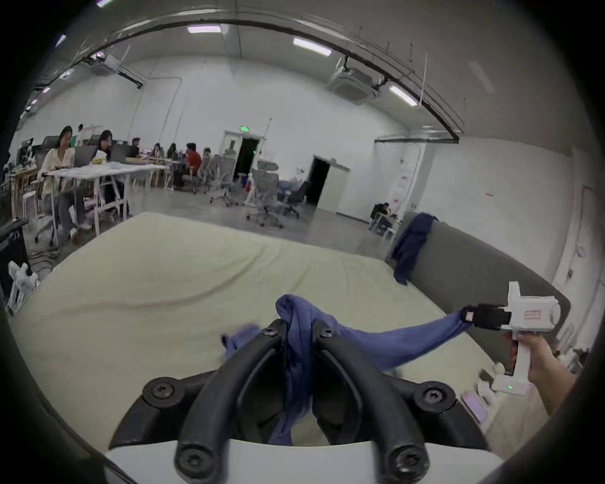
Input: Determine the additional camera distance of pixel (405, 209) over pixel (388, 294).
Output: 6.04 meters.
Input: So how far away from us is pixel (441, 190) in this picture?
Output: 5.88 meters.
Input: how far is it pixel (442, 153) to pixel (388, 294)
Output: 8.67 meters.
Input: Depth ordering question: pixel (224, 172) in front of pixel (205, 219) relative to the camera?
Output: No.
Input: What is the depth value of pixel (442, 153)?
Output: 5.76 meters.
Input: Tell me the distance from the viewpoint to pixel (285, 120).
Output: 5.80 meters.
